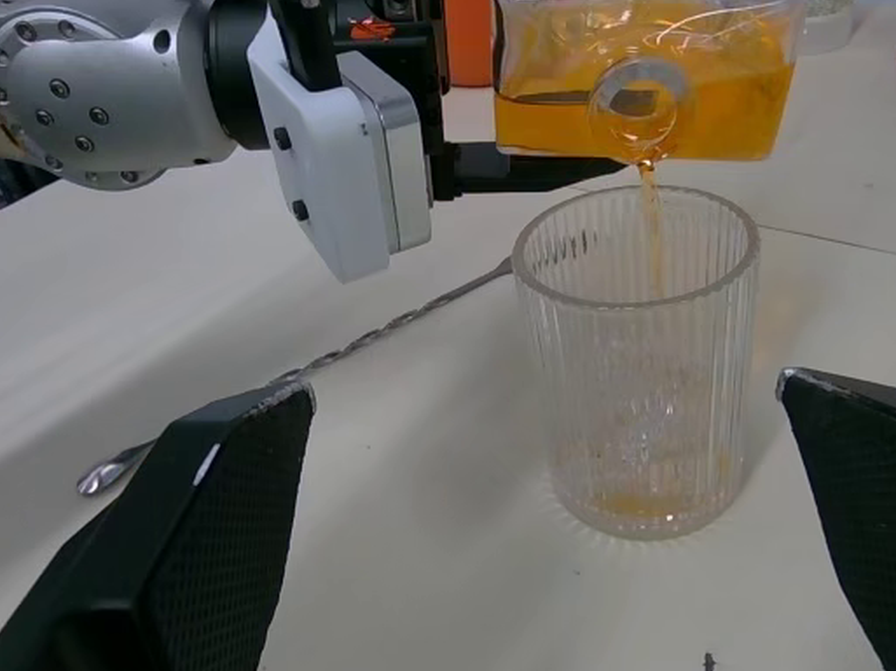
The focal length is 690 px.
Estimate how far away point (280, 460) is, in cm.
8.9
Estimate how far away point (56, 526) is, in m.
0.267
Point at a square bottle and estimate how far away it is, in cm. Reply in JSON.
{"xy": [648, 53], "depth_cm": 18.5}
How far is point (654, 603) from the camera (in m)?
0.201
